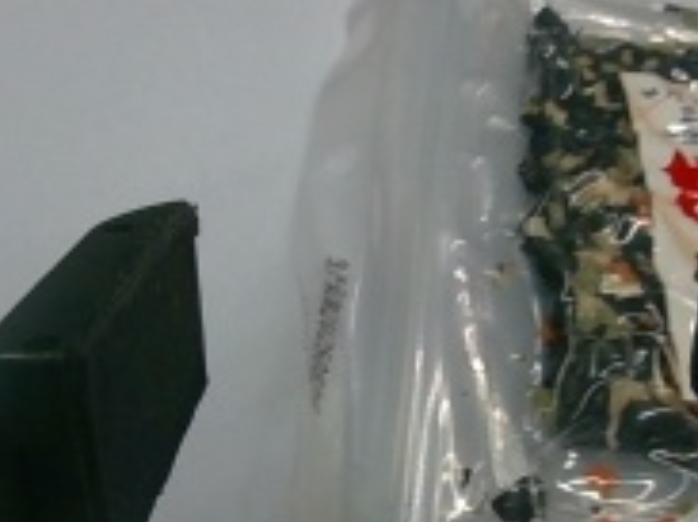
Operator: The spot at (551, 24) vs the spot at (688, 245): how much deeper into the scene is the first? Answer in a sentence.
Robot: I'd say 5.1 cm.
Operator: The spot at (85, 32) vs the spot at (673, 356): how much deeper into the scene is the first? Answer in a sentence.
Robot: I'd say 6.1 cm.
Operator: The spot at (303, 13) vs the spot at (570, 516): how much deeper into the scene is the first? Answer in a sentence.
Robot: I'd say 10.0 cm.
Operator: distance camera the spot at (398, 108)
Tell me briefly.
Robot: Looks like 19.3 cm.
